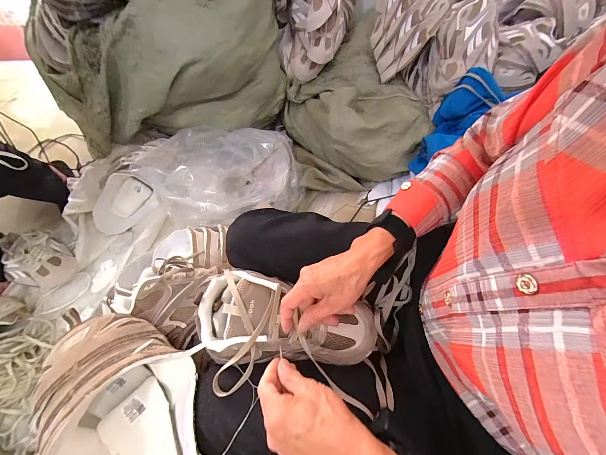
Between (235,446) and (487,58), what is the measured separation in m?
1.029

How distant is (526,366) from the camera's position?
0.162 meters

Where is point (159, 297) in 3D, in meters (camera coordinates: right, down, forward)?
(-0.225, 0.109, 0.418)

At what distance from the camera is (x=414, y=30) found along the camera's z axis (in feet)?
2.471

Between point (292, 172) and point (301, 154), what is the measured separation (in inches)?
4.80

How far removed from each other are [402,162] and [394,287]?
1.684 feet

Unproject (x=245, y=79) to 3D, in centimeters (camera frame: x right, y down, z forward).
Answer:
(-15.4, -40.2, 72.2)

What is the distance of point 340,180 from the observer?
33.50 inches

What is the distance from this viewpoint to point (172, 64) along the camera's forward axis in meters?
0.609

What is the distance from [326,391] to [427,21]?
922 mm

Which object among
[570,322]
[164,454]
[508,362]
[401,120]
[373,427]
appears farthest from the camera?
[401,120]

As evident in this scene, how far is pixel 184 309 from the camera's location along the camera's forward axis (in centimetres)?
41.7

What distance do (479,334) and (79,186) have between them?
1120 millimetres

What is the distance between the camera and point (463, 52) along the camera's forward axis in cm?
74.1

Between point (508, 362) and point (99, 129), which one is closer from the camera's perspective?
point (508, 362)

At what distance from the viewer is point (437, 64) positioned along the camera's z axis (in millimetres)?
774

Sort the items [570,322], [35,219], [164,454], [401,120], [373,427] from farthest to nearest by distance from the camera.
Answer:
[35,219], [401,120], [164,454], [373,427], [570,322]

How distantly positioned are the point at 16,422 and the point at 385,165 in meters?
1.139

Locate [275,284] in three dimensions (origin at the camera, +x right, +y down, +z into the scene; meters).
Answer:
(-0.036, 0.075, 0.350)

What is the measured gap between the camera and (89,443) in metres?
0.317

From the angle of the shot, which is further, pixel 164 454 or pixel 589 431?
pixel 164 454

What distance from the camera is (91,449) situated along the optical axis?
1.032ft

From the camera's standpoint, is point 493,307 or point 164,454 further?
point 164,454
